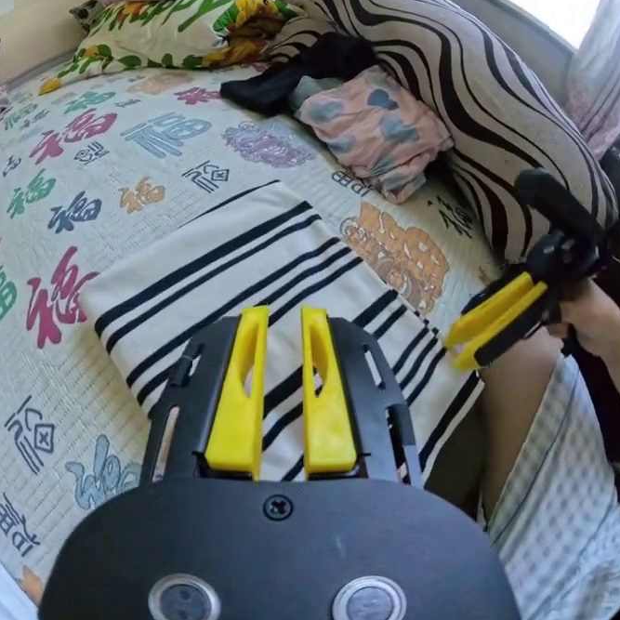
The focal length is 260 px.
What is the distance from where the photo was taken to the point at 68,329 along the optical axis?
211 mm

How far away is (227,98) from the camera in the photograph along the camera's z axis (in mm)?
484

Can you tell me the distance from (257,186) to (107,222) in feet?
0.74

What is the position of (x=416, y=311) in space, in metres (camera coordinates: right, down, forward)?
(0.140, 0.003, 0.327)

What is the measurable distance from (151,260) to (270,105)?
0.45m

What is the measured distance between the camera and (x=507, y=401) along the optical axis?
302 mm

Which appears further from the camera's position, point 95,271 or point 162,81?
point 162,81

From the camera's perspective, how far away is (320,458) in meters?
0.06

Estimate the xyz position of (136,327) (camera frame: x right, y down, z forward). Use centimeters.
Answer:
(-15.7, 1.7, 20.4)

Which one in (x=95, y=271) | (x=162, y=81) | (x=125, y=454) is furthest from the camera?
(x=162, y=81)

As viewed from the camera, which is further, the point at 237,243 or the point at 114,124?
the point at 114,124

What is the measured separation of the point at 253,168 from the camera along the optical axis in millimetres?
378

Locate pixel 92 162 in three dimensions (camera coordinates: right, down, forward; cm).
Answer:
(-38.0, -26.3, 31.1)

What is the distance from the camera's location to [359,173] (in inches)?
16.99

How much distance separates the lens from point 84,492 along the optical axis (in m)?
0.15

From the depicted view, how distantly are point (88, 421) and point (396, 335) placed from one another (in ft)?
1.15

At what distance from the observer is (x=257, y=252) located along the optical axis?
11.26 inches

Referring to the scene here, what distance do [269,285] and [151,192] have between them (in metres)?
0.24

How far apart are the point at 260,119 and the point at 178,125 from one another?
0.565 feet

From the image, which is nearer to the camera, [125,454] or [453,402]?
[125,454]

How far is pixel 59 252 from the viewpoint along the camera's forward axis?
0.779 ft

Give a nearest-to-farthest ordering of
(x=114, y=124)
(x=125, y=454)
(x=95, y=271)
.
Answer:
(x=125, y=454) < (x=95, y=271) < (x=114, y=124)

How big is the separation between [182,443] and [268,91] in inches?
25.63
